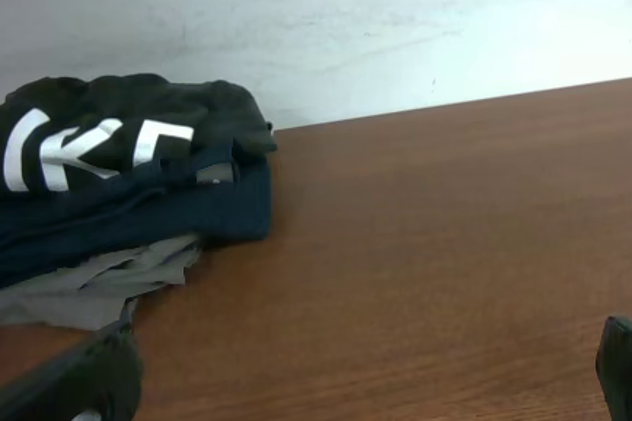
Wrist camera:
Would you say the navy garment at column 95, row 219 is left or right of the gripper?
left
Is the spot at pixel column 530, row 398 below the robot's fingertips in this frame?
yes
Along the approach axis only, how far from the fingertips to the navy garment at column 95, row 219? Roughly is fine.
~232 mm
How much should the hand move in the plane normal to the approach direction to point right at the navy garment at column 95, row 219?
left 208 mm and down 111 mm
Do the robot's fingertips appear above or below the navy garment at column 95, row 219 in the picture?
below
